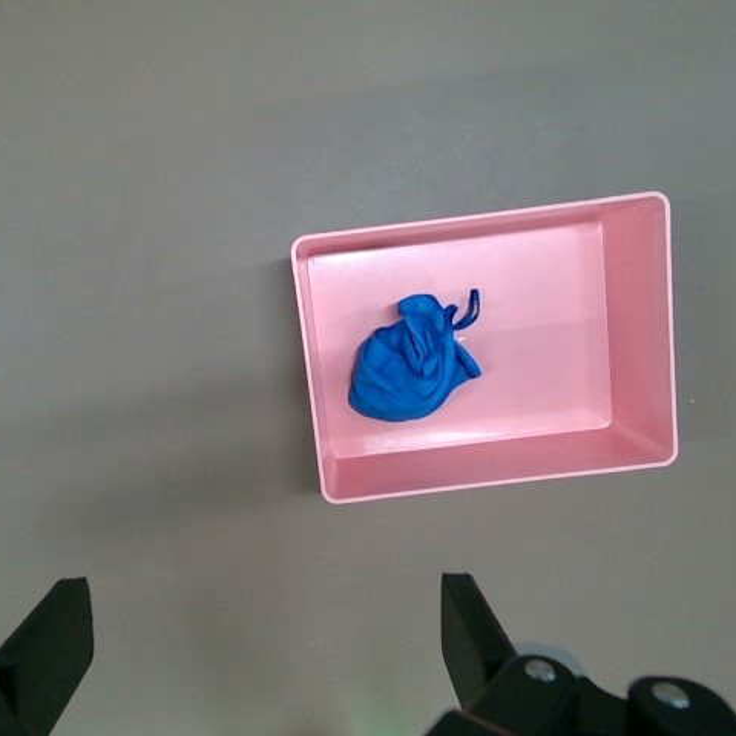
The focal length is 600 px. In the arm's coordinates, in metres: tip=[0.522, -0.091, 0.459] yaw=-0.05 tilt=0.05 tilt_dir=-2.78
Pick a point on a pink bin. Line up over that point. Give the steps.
Pink bin: pixel (312, 382)
Where the gripper would land: (308, 380)
Gap right in the image ≈ 0.003 m
Gap up in the image ≈ -0.004 m
Image right, in the arm's axes = (cos(yaw), sin(yaw)) = (cos(-0.05), sin(-0.05)) = (0.999, -0.050)
Image up, in the arm's axes = (-sin(yaw), cos(yaw)) = (0.050, 0.999)
Move = gap right * image right + gap up * image up = 0.003 * (0.999, -0.050) + (-0.004) * (0.050, 0.999) = (0.003, -0.004) m
Target = tip + move = (0.522, -0.091) + (0.003, -0.004) = (0.525, -0.095) m
Distance to move = sqrt(0.003^2 + (-0.004)^2) = 0.005 m
Already lined up (within 0.02 m)? 0.005 < 0.02, so yes
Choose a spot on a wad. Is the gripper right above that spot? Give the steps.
Wad: pixel (410, 362)
Where the gripper would land: (308, 380)
Gap right in the image ≈ 0.098 m
Gap up in the image ≈ 0.009 m
Image right, in the arm's axes = (cos(yaw), sin(yaw)) = (cos(-0.05), sin(-0.05)) = (0.999, -0.050)
Image up, in the arm's axes = (-sin(yaw), cos(yaw)) = (0.050, 0.999)
Move = gap right * image right + gap up * image up = 0.098 * (0.999, -0.050) + 0.009 * (0.050, 0.999) = (0.098, 0.004) m
Target = tip + move = (0.522, -0.091) + (0.098, 0.004) = (0.620, -0.087) m
Distance to move = sqrt(0.098^2 + 0.004^2) = 0.098 m
Lined up (within 0.02 m)? 0.098 >= 0.02, so no
